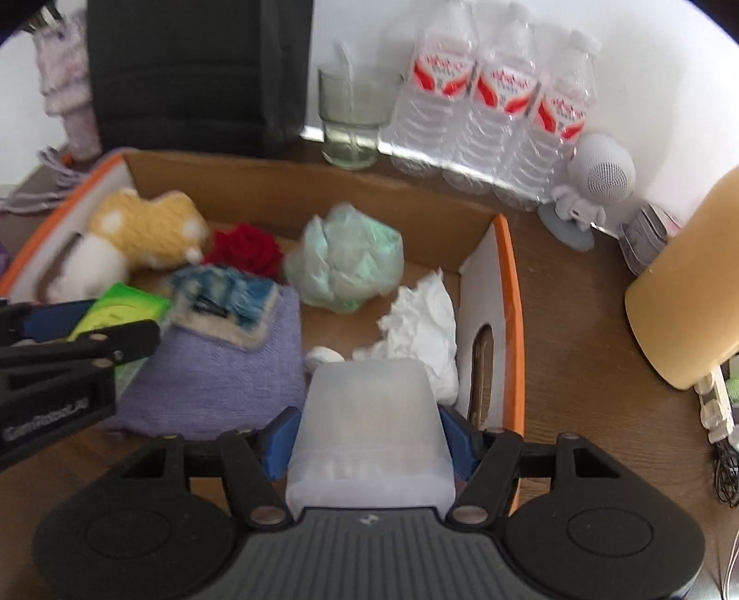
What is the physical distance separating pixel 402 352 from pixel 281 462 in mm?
112

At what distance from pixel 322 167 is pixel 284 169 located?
0.090 ft

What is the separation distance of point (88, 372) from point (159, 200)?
0.588ft

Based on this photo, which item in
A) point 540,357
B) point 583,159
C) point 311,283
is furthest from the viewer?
point 583,159

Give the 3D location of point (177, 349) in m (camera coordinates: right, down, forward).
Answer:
(-0.119, 0.010, 0.187)

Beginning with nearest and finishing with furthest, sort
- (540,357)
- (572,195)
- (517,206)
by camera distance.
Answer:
(540,357) < (572,195) < (517,206)

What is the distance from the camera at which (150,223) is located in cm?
19.9

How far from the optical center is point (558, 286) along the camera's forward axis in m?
0.298

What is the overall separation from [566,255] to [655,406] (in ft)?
0.617

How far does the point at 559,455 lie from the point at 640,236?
41.9 cm

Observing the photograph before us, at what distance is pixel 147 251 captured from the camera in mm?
205

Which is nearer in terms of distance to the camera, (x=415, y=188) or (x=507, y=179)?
(x=415, y=188)

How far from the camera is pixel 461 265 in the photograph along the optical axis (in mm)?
267

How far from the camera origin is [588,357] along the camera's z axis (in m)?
0.258

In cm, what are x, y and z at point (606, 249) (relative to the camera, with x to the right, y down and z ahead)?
(30.3, -10.7, 35.7)

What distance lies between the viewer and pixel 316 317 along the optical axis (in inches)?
9.11

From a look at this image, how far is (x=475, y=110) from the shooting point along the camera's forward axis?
0.898 feet

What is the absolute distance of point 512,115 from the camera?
0.264m

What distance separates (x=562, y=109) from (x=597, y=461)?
32.5cm

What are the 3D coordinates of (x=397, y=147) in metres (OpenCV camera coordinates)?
(0.029, -0.206, 0.342)

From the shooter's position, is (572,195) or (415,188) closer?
(415,188)

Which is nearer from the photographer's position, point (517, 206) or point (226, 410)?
point (226, 410)

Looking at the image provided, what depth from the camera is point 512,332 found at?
0.168 m
